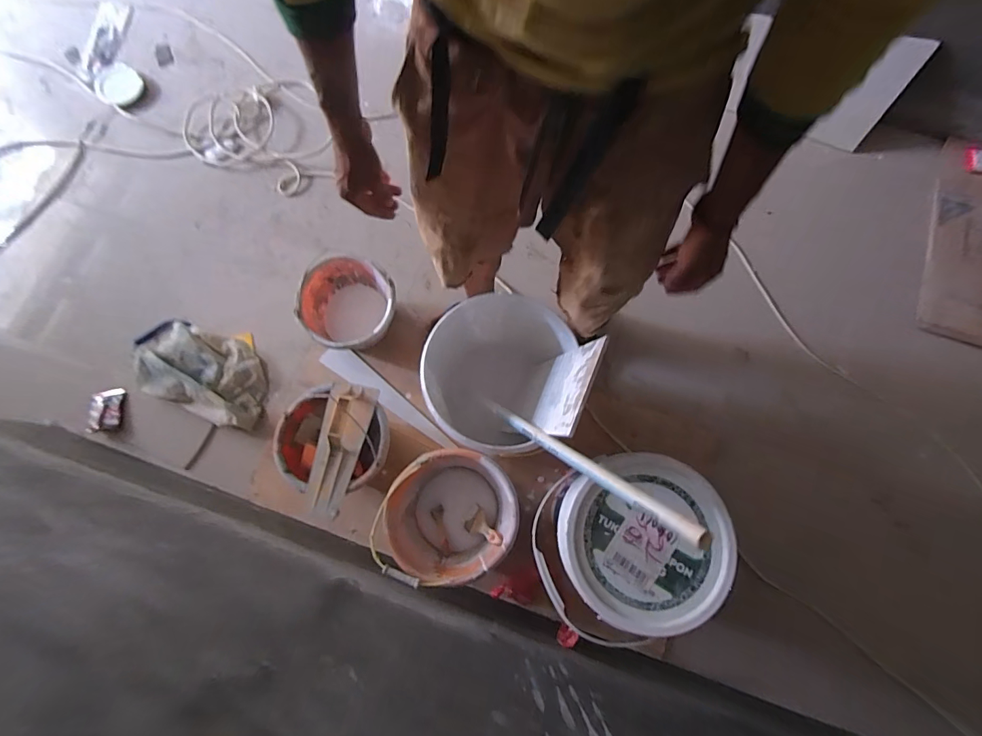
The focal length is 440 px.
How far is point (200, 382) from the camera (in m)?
1.129
